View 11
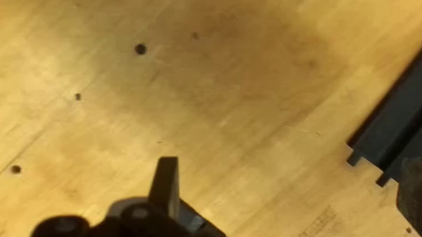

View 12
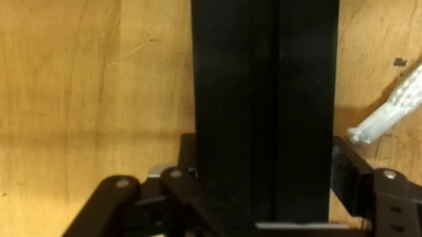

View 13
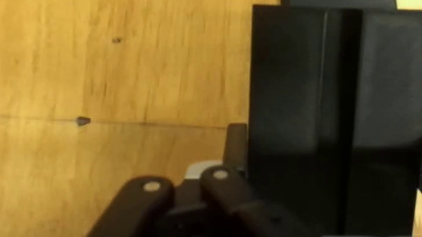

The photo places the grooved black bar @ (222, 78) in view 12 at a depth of 14 centimetres.
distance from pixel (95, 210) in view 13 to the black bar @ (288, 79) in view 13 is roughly 12 centimetres
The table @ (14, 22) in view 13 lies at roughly 21 centimetres from the camera.
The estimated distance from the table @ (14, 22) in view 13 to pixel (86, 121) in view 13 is 6 centimetres.
